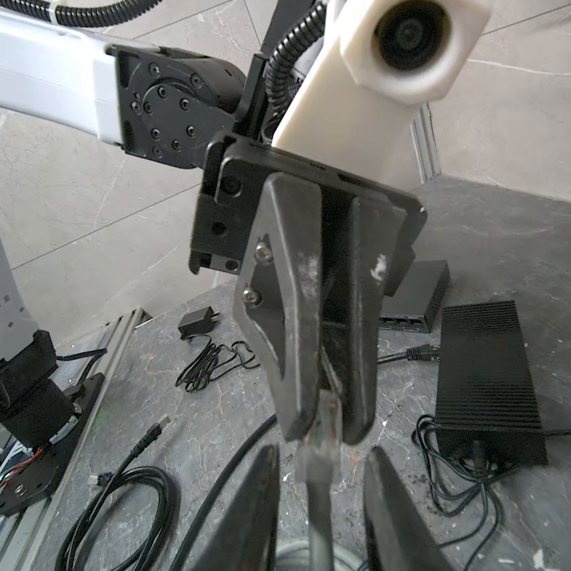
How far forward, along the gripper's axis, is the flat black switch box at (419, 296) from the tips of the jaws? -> 272 mm.
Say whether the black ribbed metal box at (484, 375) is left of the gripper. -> No.
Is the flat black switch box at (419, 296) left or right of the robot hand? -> Right.
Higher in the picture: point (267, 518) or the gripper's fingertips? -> The gripper's fingertips.
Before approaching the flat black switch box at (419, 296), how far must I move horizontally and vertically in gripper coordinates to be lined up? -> 113 mm to the right / 119 mm down.
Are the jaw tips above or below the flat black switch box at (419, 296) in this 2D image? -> Below.
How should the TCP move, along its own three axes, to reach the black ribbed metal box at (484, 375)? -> 128 mm to the right / 105 mm down / 139 mm forward.
